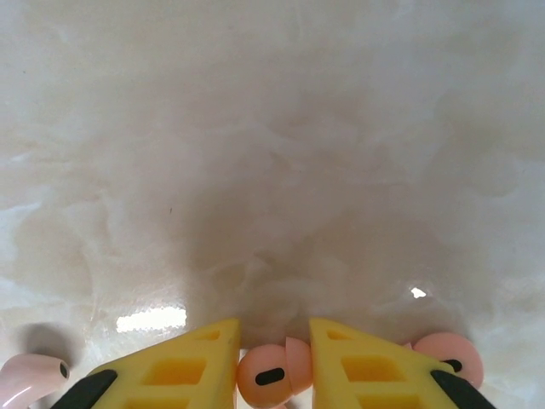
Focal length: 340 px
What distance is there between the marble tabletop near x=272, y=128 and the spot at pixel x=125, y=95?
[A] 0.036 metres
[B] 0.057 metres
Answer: A
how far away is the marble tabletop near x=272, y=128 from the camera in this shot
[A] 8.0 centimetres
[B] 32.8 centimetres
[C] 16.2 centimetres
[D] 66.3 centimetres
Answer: A
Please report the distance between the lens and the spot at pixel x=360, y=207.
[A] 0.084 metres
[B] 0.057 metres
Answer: A
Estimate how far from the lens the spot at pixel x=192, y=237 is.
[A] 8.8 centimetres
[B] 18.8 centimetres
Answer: A
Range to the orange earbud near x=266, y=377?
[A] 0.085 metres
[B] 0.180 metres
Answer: A
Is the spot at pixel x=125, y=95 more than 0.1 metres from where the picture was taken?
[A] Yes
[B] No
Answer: B
